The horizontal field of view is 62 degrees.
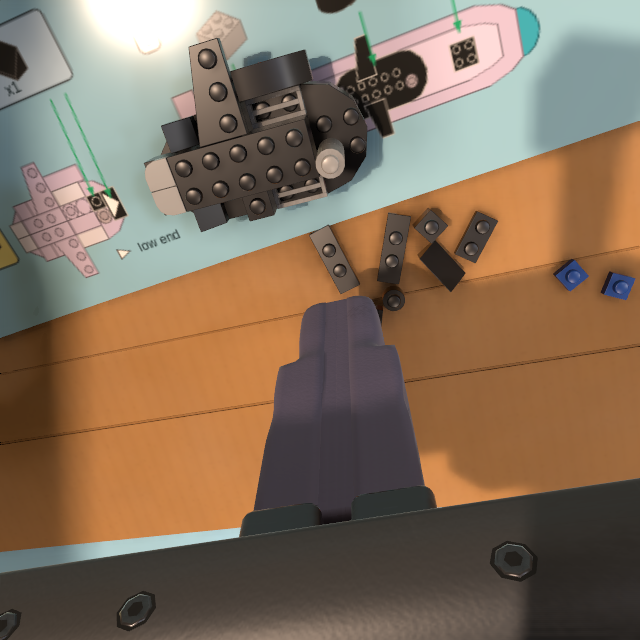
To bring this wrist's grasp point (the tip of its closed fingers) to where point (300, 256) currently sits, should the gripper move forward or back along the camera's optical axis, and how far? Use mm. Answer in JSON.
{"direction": "forward", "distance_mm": 36}

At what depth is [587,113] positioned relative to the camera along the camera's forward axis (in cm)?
16.4

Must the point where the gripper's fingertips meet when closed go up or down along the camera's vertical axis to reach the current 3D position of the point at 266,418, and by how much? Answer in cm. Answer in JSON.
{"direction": "down", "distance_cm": 3.3}

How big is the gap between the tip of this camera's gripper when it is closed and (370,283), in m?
0.04

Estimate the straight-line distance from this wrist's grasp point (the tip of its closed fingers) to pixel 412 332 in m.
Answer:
0.05

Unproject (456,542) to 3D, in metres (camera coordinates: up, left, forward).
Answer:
(-0.025, -0.015, 0.060)

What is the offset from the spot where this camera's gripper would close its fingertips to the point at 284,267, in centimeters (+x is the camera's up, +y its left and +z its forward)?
(2.5, 2.1, 3.8)

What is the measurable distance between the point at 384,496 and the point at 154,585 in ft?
0.11

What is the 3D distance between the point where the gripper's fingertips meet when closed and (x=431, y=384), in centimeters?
5.9

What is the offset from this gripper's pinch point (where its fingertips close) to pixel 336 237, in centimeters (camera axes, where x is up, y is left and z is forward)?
(3.5, 0.2, 3.3)

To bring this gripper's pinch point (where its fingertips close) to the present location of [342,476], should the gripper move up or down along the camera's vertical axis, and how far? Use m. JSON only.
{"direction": "down", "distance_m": 0.019}

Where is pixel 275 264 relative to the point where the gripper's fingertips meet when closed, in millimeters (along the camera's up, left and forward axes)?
(26, 24, 38)

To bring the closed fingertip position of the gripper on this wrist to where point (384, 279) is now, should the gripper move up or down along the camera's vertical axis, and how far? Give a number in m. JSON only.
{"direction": "up", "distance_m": 0.020}

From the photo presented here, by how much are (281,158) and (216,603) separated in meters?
0.12

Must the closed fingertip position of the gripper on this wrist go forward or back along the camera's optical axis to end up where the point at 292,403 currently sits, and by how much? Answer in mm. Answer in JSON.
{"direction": "back", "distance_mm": 46}

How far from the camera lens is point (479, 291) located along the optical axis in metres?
0.19

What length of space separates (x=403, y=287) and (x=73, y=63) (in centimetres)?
12.8

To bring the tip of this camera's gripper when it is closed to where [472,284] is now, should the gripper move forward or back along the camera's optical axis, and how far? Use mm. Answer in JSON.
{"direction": "forward", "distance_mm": 33}

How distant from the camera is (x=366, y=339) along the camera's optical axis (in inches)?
4.88

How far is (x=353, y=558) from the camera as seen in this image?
0.06 m
